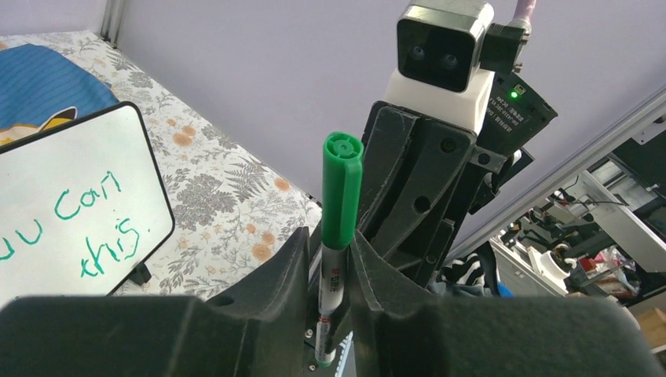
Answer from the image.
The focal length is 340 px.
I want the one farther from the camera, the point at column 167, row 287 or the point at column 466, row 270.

the point at column 466, row 270

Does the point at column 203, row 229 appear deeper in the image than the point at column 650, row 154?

no

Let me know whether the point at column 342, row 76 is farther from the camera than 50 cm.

yes

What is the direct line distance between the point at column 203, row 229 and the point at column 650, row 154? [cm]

approximately 94.4 cm

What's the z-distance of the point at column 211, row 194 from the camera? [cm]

approximately 66.2 cm

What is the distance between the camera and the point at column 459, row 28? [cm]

approximately 15.7 cm

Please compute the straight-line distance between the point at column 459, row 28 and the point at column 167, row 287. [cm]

approximately 50.3 cm

